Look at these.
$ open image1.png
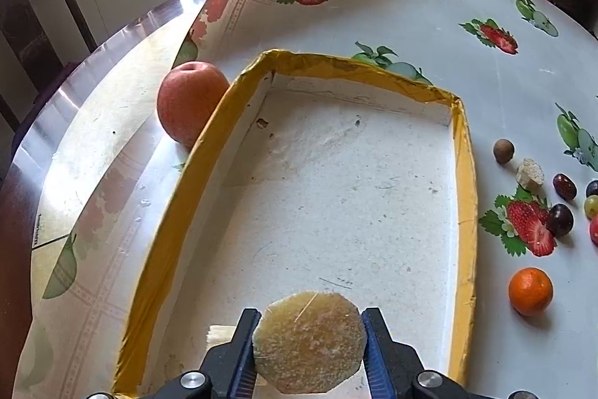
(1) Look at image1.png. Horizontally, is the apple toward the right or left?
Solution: left
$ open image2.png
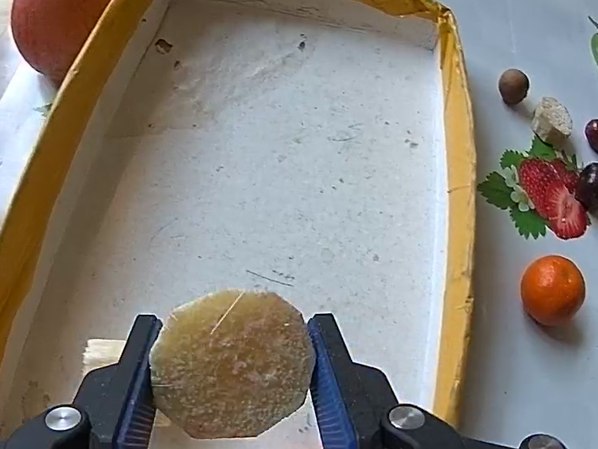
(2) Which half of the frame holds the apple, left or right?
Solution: left
